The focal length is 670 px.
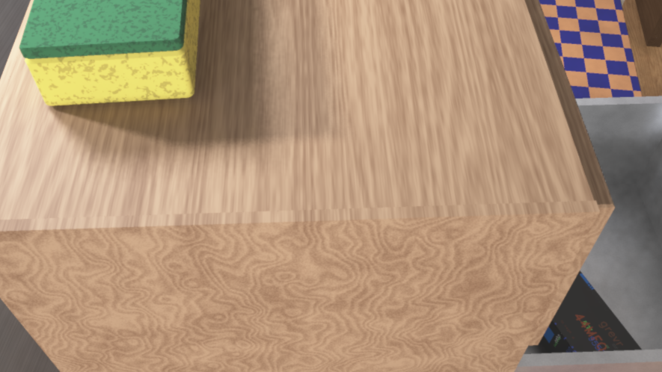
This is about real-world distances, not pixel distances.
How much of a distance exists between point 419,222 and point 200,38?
0.483ft

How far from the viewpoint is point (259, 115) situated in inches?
11.76

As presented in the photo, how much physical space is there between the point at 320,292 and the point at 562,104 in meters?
0.14

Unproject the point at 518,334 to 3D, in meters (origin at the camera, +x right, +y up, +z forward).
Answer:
(0.098, -0.078, 0.351)

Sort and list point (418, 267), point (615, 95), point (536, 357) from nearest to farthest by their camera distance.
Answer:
point (418, 267) < point (536, 357) < point (615, 95)

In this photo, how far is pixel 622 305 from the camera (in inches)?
21.92

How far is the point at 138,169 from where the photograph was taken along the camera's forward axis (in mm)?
280

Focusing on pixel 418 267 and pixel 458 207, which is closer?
pixel 458 207

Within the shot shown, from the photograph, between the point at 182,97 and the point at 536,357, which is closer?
the point at 182,97

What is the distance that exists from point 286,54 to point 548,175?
135 mm

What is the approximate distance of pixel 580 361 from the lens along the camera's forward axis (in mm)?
414

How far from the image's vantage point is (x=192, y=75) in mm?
303

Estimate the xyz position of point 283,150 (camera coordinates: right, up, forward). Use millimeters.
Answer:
(-20, 15, 286)

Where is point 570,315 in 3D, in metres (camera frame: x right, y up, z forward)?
(0.182, -0.099, 0.510)

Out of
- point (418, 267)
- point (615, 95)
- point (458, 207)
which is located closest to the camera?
point (458, 207)

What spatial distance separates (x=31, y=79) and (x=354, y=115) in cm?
15.3

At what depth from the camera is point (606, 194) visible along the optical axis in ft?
0.92

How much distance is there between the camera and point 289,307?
318mm

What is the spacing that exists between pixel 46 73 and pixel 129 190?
0.211 ft

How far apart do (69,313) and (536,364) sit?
0.27 metres

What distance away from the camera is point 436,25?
336 mm

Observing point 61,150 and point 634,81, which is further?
point 634,81

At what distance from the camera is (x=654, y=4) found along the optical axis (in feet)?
6.73
